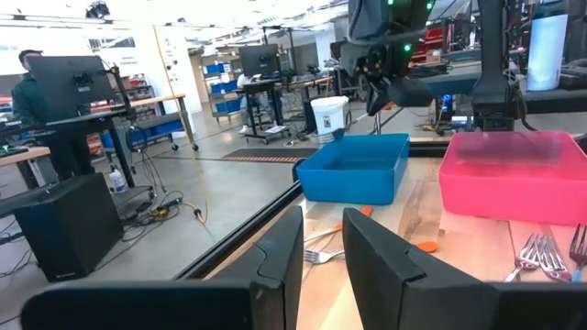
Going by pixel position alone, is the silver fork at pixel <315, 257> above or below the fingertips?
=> The silver fork at pixel <315, 257> appears below the fingertips in the picture.
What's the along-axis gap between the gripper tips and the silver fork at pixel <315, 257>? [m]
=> The silver fork at pixel <315, 257> is 0.248 m ahead.
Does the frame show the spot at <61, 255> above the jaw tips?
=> No.
